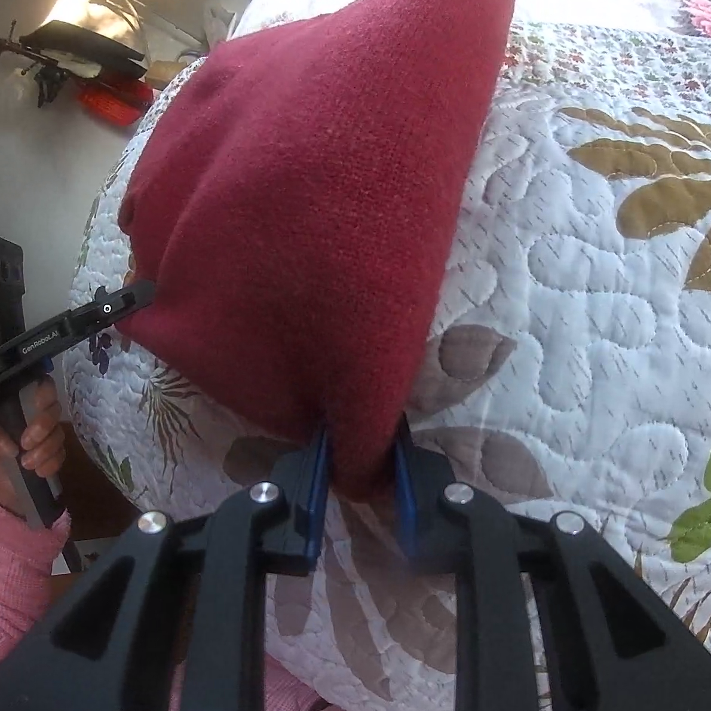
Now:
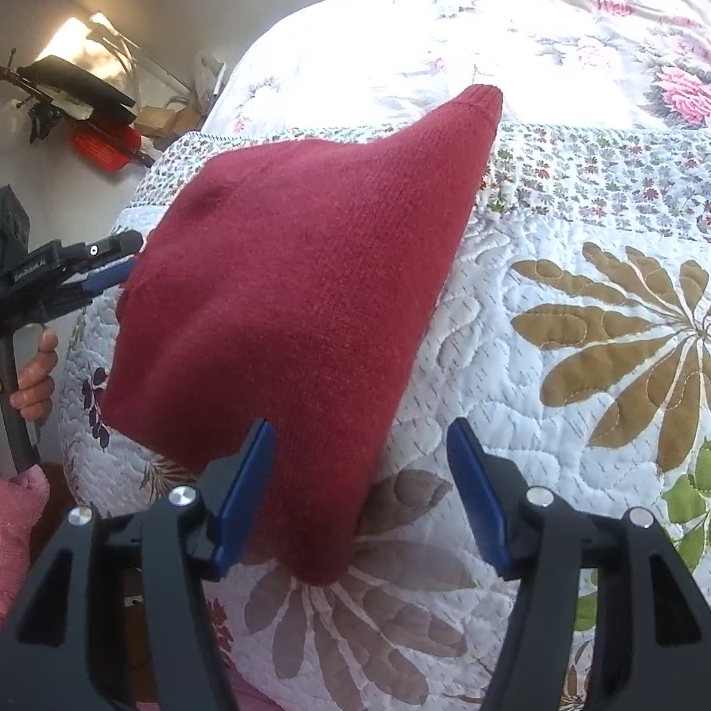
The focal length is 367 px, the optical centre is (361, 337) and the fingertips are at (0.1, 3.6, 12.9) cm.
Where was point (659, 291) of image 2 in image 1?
out of view
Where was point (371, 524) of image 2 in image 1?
[407, 407]
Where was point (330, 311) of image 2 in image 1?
[349, 132]
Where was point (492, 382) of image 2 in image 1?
[555, 211]
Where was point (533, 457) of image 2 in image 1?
[621, 301]
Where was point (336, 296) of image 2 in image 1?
[356, 114]
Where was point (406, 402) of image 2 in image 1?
[454, 243]
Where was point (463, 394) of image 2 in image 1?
[520, 228]
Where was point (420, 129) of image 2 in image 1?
out of view
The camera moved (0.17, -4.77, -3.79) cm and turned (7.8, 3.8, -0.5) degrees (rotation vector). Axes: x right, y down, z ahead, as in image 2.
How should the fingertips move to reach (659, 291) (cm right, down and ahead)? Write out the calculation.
In image 1: out of view, so can't triangulate
Depth by eye ≈ 14.1 cm
Right of the camera ≈ 15.3 cm
Down from the camera ≈ -2.4 cm
From the fingertips = (right, down, depth) - fingertips = (15.3, -2.4, 14.1) - (0.1, 3.6, 12.9) = (15.2, -6.0, 1.2) cm
Between the fingers? no
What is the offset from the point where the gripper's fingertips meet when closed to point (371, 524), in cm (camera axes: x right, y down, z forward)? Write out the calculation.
In image 1: (407, 407)
Lens distortion: too large to triangulate
Depth by eye ≈ 15.5 cm
Right of the camera ≈ 0.5 cm
Down from the camera ≈ 8.7 cm
From the fingertips = (right, down, depth) - fingertips = (0.5, 8.7, 15.5) - (0.1, 3.6, 12.9) = (0.4, 5.1, 2.6) cm
Between the fingers? no
